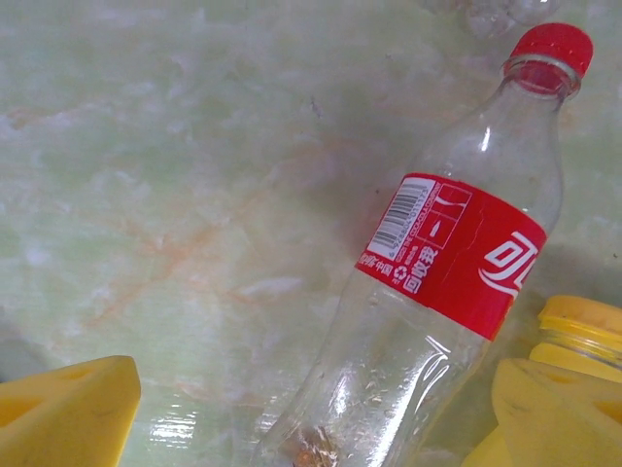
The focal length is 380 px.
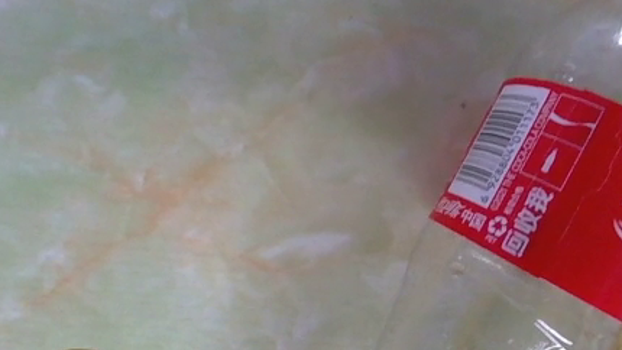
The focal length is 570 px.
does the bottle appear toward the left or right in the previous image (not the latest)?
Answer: right
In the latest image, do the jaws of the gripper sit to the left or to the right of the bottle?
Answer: left
